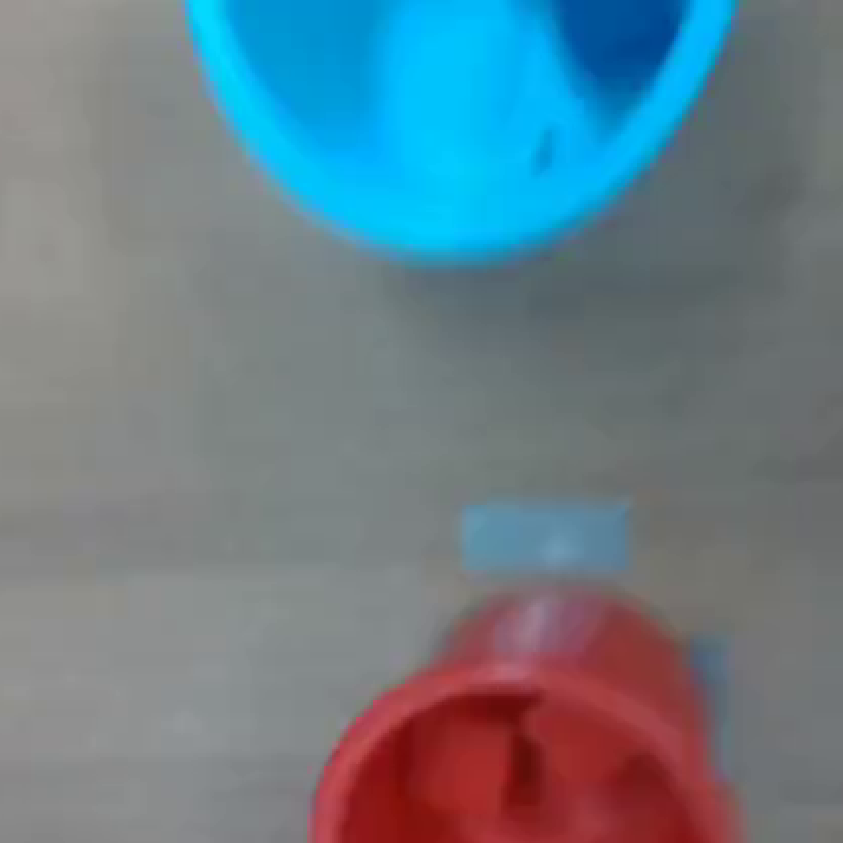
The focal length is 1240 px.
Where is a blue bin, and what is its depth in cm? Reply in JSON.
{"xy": [446, 125], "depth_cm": 29.3}
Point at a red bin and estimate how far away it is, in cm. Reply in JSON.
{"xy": [526, 813], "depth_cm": 34.6}
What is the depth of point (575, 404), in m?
0.317
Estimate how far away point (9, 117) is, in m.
0.321
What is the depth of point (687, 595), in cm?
32.6
